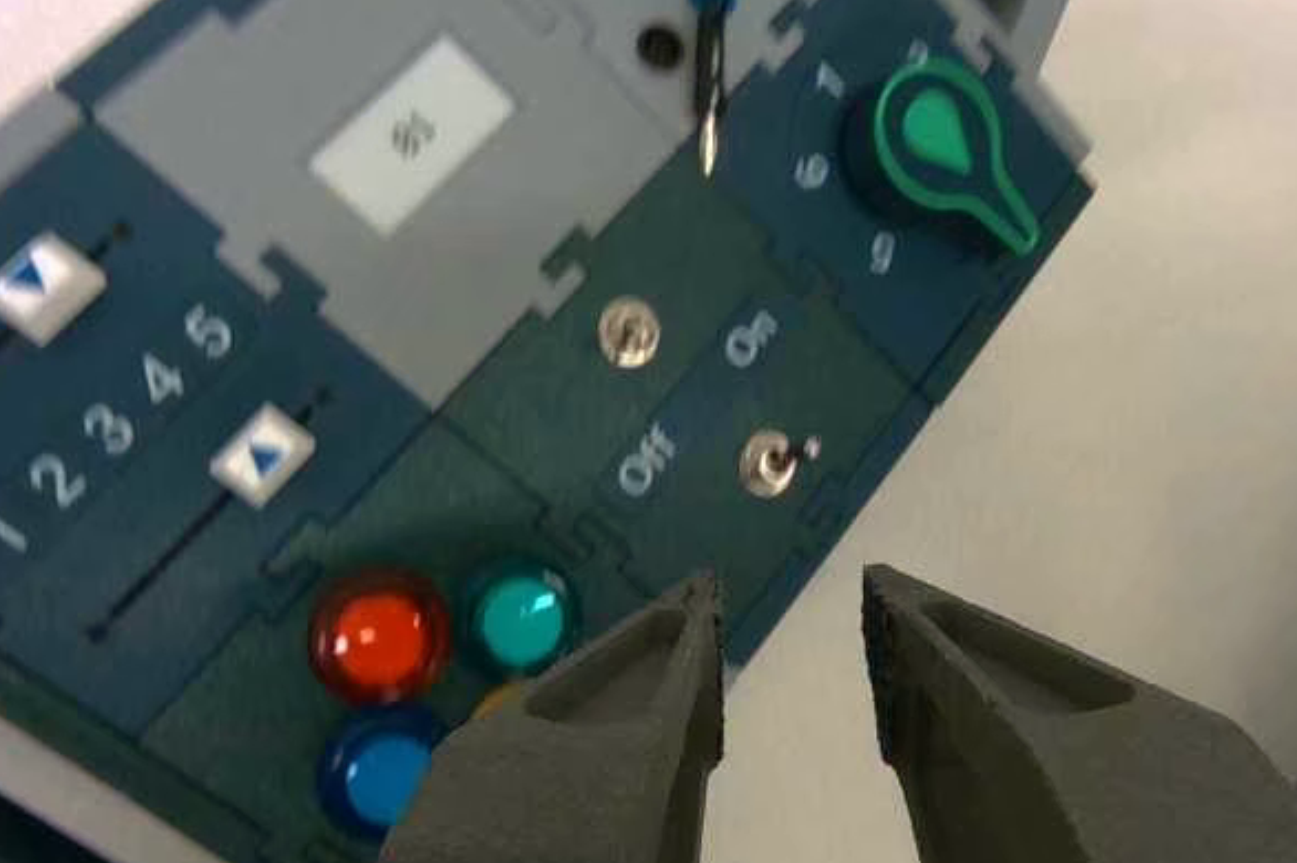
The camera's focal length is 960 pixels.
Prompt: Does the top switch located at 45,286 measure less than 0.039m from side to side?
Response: Yes

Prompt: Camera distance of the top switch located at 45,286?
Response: Roughly 0.201m

